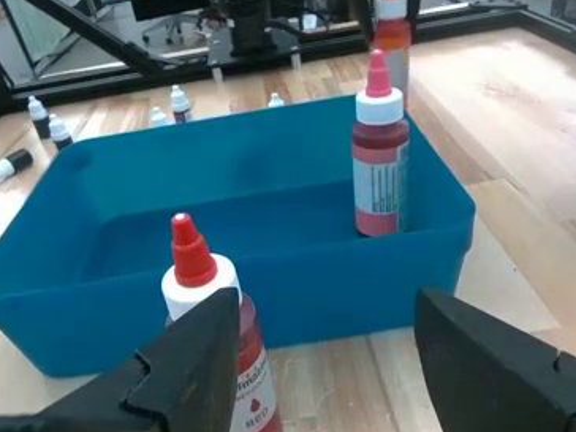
Q1. What's the depth to the spot at pixel (72, 280)?
A. 626 millimetres
B. 350 millimetres
A1. B.

Q2. Distance of the spot at pixel (189, 280) from the lens?
A. 86 millimetres
B. 173 millimetres
A2. B.

Q3. the depth at the spot at pixel (309, 46)?
A. 714 millimetres
B. 1338 millimetres
A3. A.

Q4. Give me the range from the camera to the spot at pixel (453, 68).
A. 1194 millimetres
B. 609 millimetres
A4. B.

Q5. In terms of distance to the camera, which is greater: the spot at pixel (348, 225) or the spot at pixel (43, 62)?
A. the spot at pixel (348, 225)
B. the spot at pixel (43, 62)
A5. B.

Q6. What's the range from the camera to the spot at pixel (469, 87)?
A. 1390 millimetres
B. 555 millimetres
C. 878 millimetres
D. 350 millimetres
A6. B.

